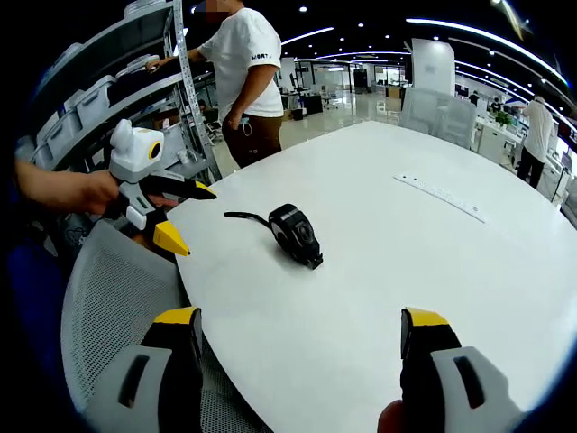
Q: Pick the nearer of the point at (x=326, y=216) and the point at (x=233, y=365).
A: point at (x=233, y=365)
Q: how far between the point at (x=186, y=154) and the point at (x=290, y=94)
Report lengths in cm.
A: 464.6
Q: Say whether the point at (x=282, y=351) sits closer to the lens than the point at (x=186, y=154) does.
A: yes
